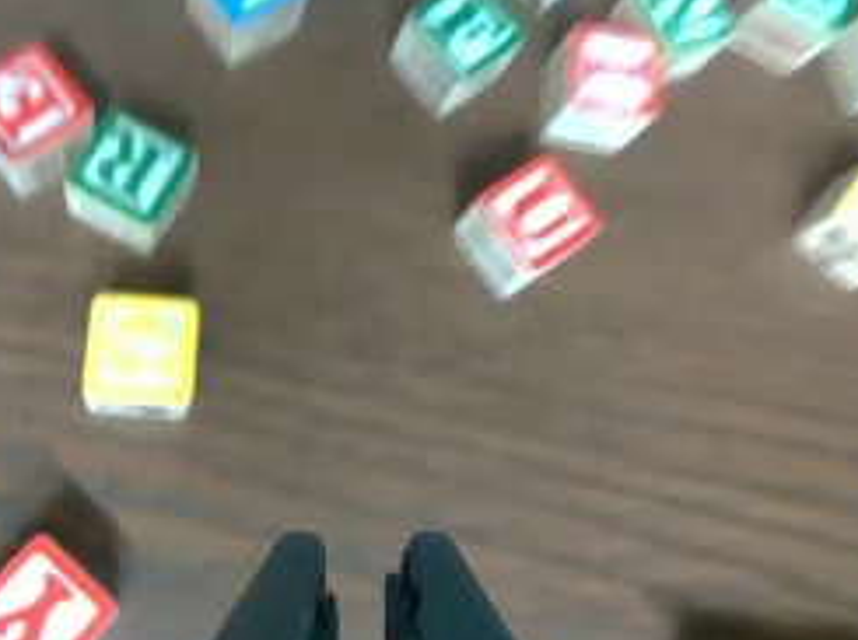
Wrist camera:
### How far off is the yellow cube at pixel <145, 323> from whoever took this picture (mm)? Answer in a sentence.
In camera coordinates, the yellow cube at pixel <145, 323> has a depth of 323 millimetres.

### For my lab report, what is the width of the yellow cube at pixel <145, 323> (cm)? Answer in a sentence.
Width-wise, the yellow cube at pixel <145, 323> comes in at 2.9 centimetres.

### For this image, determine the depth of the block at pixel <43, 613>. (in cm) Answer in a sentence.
Relative to the camera, the block at pixel <43, 613> sits at a depth of 29.4 centimetres.

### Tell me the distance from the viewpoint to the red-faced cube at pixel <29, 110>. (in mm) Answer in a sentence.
The red-faced cube at pixel <29, 110> sits 337 millimetres from the camera.

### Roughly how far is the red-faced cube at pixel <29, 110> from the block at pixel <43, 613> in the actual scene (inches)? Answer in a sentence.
The Euclidean distance from the red-faced cube at pixel <29, 110> to the block at pixel <43, 613> measures 5.6 inches.

